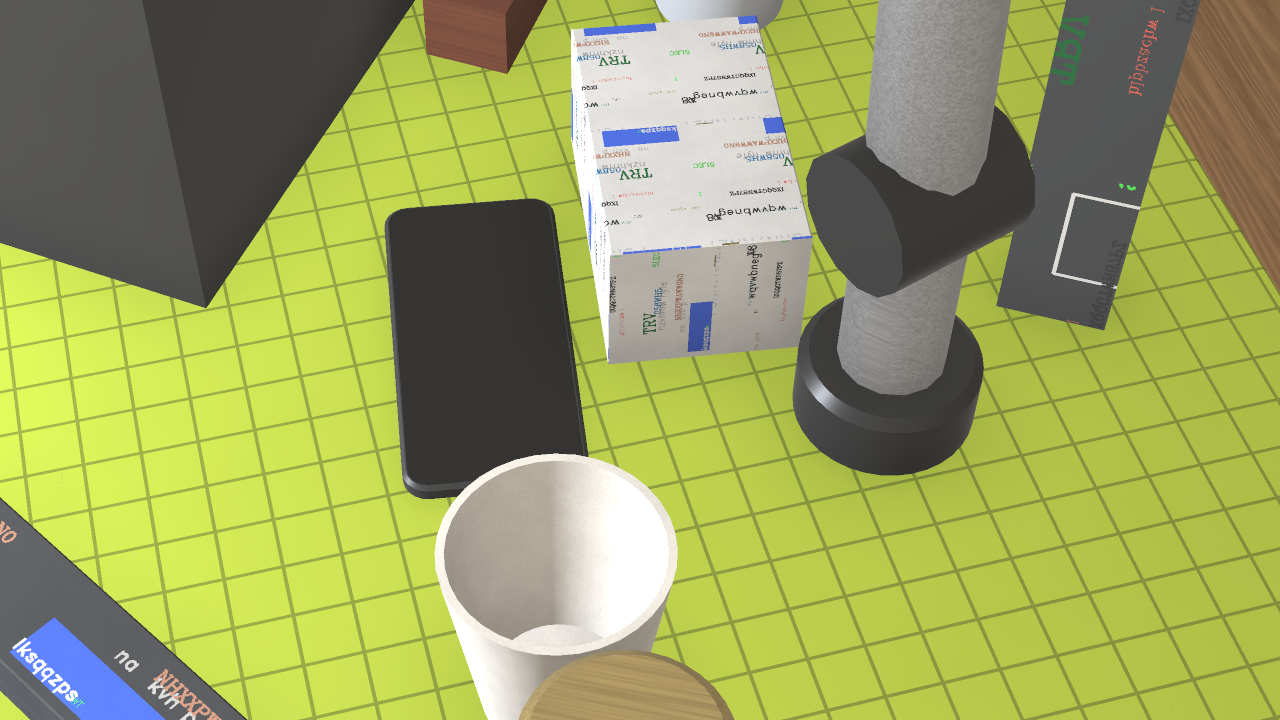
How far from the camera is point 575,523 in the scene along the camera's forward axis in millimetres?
744

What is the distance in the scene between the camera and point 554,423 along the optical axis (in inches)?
32.82

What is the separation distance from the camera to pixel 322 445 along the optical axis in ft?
2.74

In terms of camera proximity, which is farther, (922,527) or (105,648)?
(922,527)

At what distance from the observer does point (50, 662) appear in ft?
2.40

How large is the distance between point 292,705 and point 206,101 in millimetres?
234

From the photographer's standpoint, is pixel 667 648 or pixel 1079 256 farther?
pixel 1079 256

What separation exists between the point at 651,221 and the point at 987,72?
0.17 m

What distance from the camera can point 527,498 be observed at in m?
0.73

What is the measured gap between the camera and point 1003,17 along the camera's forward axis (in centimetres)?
68.4

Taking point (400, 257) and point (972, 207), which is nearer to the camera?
point (972, 207)

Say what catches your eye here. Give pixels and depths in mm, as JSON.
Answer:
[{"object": "phone", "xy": [479, 341], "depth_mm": 859}, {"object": "cup", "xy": [551, 571], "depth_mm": 761}]

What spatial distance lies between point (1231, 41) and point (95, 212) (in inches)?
53.83

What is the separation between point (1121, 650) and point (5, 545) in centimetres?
40.4

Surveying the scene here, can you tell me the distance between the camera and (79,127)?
2.685 feet

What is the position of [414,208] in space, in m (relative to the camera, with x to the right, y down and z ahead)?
(-0.095, -0.064, 0.905)

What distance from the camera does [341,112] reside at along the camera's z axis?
952mm

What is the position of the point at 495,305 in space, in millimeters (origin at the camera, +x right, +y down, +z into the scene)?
(-59, -22, 871)
